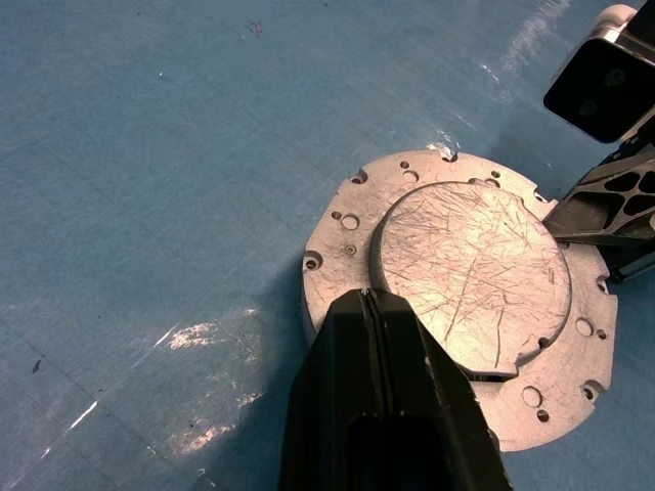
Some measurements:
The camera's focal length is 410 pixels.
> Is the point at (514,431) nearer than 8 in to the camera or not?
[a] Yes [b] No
[a]
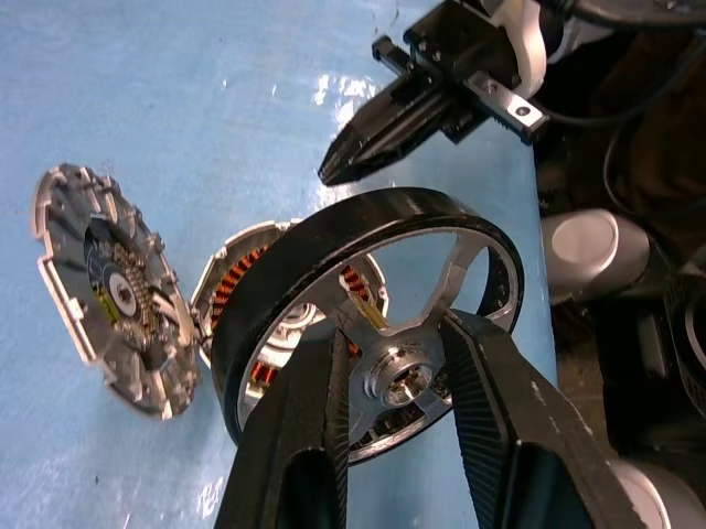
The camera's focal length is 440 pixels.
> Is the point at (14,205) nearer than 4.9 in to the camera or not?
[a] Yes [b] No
[b]
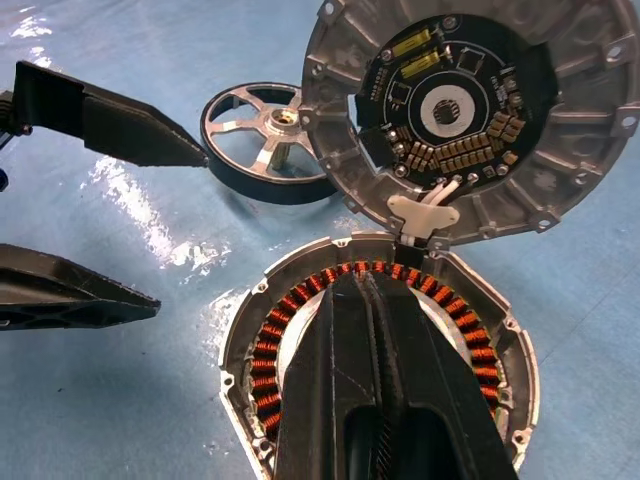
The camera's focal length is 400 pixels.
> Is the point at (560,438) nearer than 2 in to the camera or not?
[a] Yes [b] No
[b]
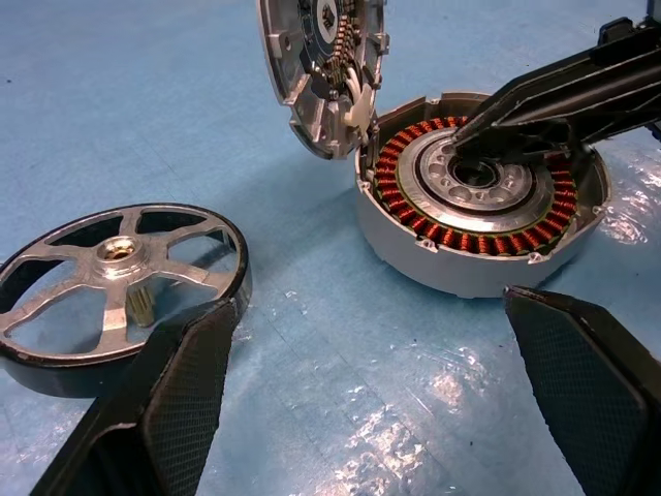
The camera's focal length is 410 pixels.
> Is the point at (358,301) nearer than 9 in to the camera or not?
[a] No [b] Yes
[b]
